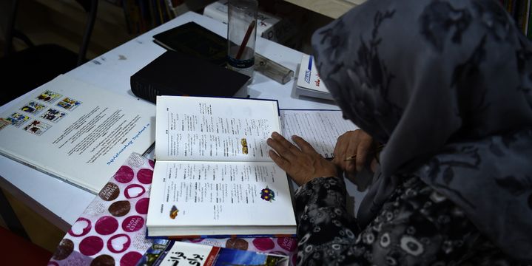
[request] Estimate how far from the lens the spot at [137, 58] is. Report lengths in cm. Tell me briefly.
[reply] Maybe 127.6 centimetres.
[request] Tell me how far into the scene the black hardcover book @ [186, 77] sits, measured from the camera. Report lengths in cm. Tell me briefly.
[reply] 113.8 centimetres, roughly.
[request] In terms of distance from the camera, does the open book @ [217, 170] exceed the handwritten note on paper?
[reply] No
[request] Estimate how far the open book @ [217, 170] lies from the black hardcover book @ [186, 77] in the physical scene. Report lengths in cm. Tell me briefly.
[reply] Roughly 27.3 centimetres.
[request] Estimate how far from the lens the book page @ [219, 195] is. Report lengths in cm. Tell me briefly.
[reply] I'd say 90.5 centimetres.
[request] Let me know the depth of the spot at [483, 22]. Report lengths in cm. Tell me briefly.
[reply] Roughly 69.1 centimetres from the viewpoint.
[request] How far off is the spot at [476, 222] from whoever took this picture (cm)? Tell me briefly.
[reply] I'd estimate 72.6 centimetres.
